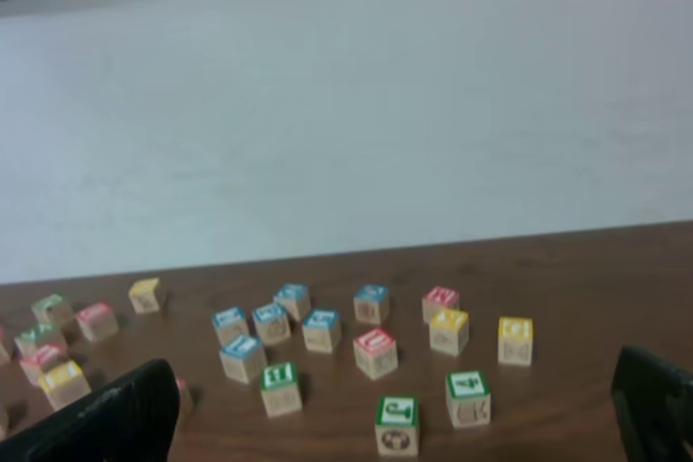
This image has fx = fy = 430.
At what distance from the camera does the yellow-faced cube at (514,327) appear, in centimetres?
About 40.5 centimetres
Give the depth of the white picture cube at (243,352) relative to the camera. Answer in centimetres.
About 40.5 centimetres
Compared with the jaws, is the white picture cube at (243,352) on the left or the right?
Left
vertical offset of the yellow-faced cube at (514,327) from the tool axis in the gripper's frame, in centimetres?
17.4 centimetres down
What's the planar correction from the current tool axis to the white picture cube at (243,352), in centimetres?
13.5 centimetres left; 19.6 centimetres down
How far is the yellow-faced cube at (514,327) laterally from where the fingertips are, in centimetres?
12.0 centimetres right
